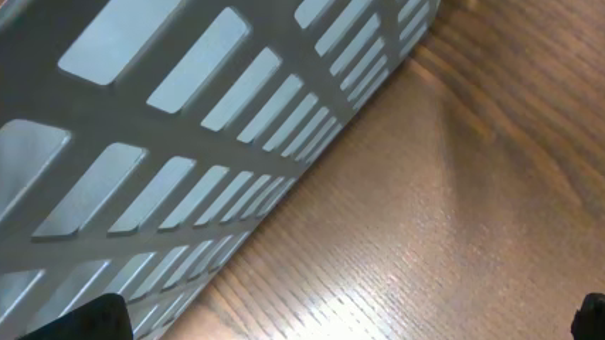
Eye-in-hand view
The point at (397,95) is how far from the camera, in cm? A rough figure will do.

Estimated at 27 cm.

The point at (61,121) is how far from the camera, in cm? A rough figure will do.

Estimated at 8 cm.

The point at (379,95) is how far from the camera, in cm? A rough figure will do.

Estimated at 28 cm.

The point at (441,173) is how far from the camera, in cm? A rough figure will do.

Estimated at 26 cm.

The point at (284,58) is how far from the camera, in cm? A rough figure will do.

Estimated at 12 cm.

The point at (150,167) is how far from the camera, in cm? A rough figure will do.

Estimated at 11 cm.

